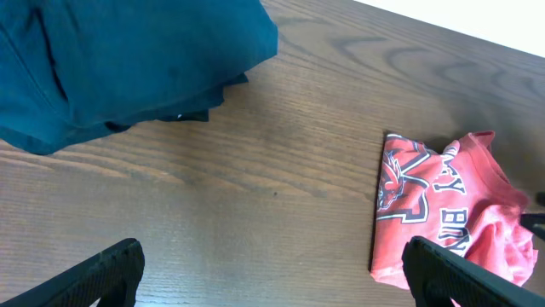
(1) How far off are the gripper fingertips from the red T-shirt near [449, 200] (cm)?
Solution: The Euclidean distance from the gripper fingertips to the red T-shirt near [449, 200] is 36 cm.
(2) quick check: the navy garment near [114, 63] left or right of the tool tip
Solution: To line up with the navy garment near [114, 63], the gripper must shift left.
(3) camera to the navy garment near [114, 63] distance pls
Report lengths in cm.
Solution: The camera depth at the navy garment near [114, 63] is 23 cm.
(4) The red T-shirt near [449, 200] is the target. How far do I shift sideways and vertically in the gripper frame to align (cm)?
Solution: To center the red T-shirt near [449, 200] on the tool axis, the gripper moves 23 cm right and 15 cm down.
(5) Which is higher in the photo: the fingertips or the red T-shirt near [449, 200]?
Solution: In the photo, the red T-shirt near [449, 200] appears higher than the fingertips.
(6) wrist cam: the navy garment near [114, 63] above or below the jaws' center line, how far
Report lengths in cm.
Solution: To bring the jaws onto the navy garment near [114, 63] vertically in the wrist view, the gripper should travel 4 cm up.
